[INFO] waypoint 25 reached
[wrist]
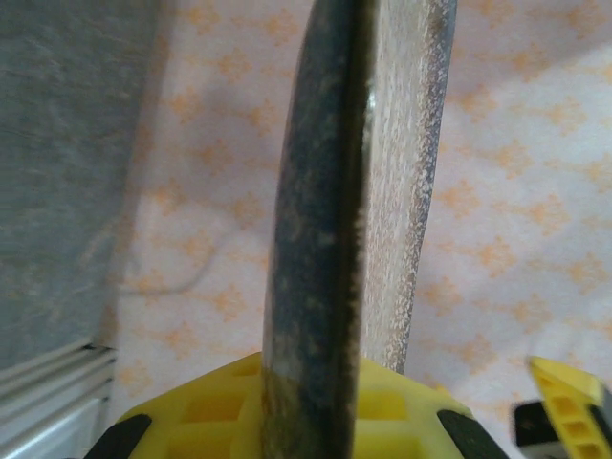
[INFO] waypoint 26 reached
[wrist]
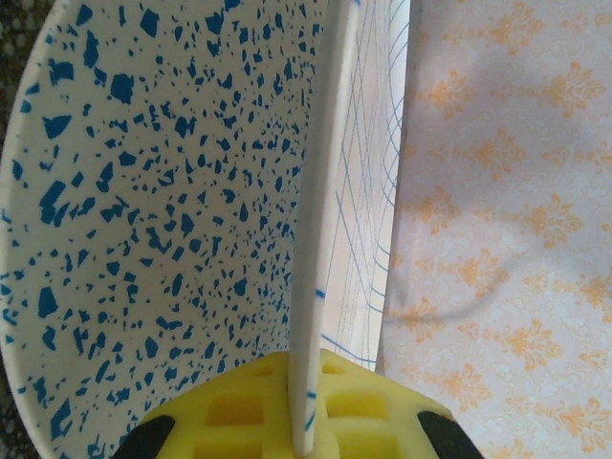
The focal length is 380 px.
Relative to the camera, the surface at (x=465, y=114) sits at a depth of 45.5cm.
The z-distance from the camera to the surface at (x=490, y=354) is 44.7cm.
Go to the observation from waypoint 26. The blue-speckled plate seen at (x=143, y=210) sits 10.7cm from the camera.
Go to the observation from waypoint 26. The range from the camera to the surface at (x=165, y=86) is 10.8cm.
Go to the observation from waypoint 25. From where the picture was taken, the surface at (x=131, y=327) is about 57.9cm away.
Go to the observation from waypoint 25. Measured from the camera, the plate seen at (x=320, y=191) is 5.7cm away.
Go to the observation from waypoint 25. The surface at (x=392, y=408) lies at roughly 6.5cm from the camera.
